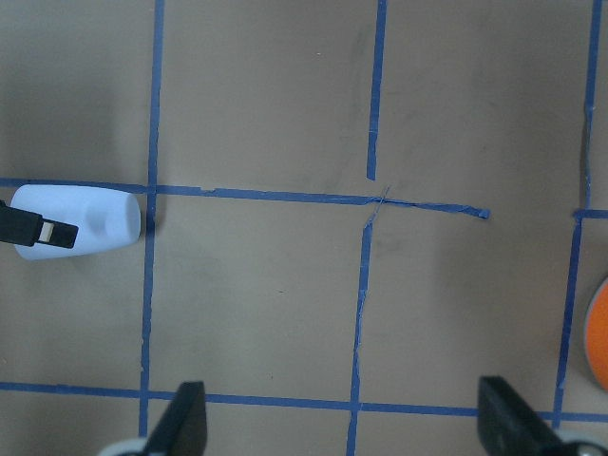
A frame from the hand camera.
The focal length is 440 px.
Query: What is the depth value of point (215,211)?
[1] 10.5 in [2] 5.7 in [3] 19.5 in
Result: [3]
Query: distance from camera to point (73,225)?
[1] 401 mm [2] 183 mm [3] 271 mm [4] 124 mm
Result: [1]
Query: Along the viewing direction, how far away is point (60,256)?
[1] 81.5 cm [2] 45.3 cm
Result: [2]
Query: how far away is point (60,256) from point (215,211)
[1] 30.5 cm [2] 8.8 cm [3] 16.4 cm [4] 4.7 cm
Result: [3]
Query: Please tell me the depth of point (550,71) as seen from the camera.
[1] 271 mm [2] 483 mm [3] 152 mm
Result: [2]
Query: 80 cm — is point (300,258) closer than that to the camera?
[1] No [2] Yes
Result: [2]
